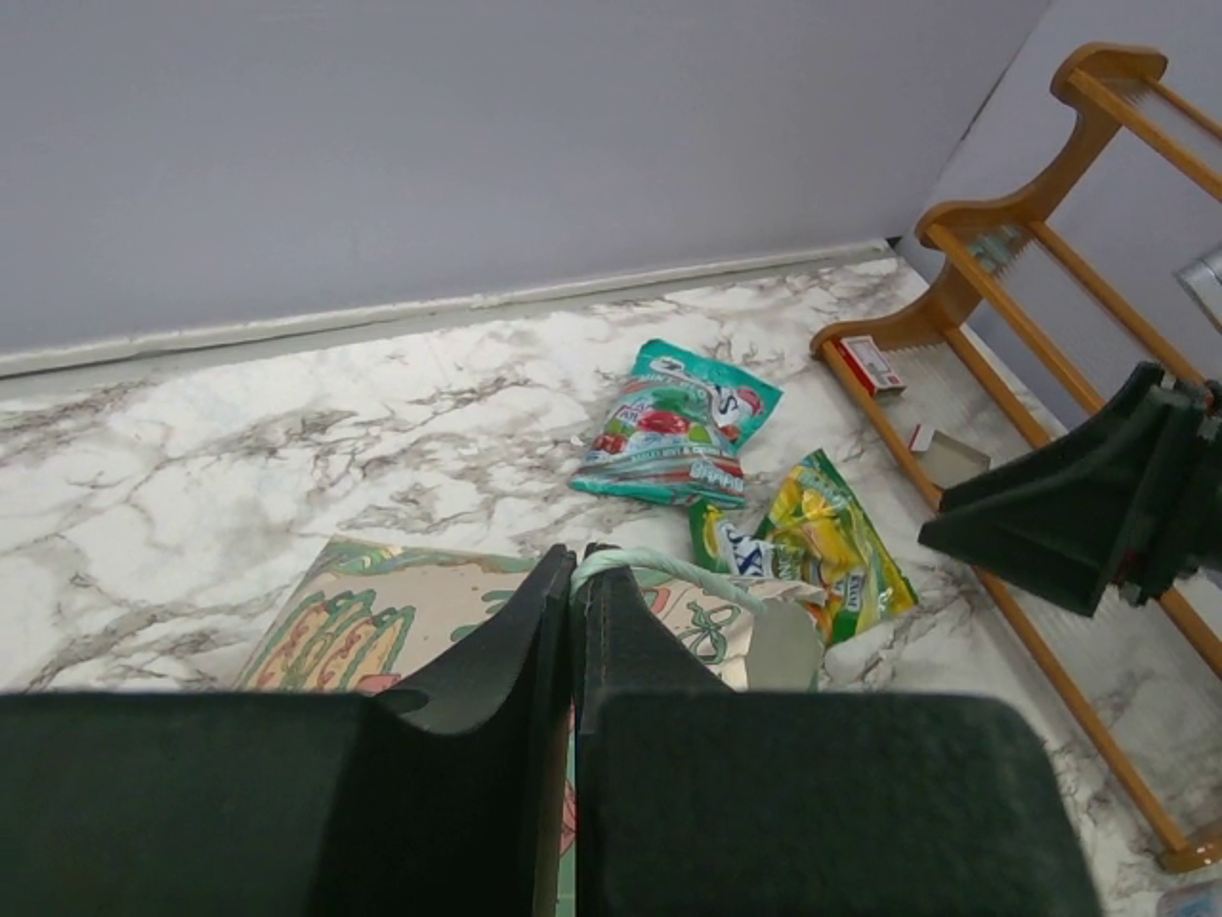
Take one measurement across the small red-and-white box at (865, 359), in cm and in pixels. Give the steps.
Physical span ~ 7.0 cm
Opposite edges: (849, 337), (891, 394)
Span in the image = sqrt((891 - 849)**2 + (394 - 337)**2) = 71 px
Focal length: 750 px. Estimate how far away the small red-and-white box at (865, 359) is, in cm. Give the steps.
Distance from the camera = focal length * physical span / span in the image = 750 * 7.0 / 71 = 73.9 cm
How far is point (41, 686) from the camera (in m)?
0.40
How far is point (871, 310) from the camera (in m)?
0.81
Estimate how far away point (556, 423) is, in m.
0.61
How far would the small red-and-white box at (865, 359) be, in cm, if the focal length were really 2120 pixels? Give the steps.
Distance from the camera = focal length * physical span / span in the image = 2120 * 7.0 / 71 = 209.0 cm
